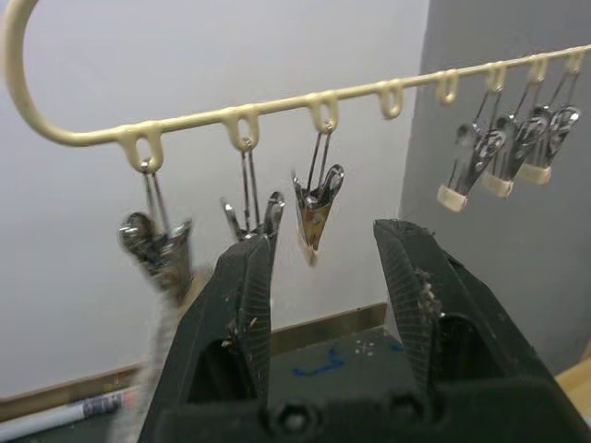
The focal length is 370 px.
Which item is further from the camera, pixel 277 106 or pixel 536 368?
pixel 277 106

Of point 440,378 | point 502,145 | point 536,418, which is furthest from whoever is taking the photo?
point 502,145

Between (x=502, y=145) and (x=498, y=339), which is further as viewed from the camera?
(x=502, y=145)

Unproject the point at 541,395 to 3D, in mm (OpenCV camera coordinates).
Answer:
(35, 25, 51)

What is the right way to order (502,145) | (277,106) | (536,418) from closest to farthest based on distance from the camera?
(536,418) → (277,106) → (502,145)

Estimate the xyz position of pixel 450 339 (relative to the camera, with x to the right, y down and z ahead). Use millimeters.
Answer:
(28, 22, 66)

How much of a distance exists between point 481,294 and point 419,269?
0.040ft

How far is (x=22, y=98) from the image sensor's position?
0.117m

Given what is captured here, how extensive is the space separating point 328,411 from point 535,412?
1.11 inches

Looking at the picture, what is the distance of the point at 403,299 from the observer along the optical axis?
0.265 feet

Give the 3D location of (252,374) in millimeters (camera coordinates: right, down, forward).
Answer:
(-9, 30, 69)

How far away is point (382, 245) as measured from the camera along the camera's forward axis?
0.100 metres

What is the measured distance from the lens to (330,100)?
0.152 meters

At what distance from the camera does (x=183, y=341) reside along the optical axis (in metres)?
0.067

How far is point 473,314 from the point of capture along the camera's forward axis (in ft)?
0.216

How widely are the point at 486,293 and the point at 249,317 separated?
4.6 centimetres

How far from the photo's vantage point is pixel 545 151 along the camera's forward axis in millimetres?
241

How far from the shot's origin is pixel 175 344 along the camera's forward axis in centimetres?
6.6

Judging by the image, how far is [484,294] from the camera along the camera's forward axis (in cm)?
6.9

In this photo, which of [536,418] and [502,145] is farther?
[502,145]

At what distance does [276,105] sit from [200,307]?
0.096 m

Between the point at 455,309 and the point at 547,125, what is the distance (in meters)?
0.221
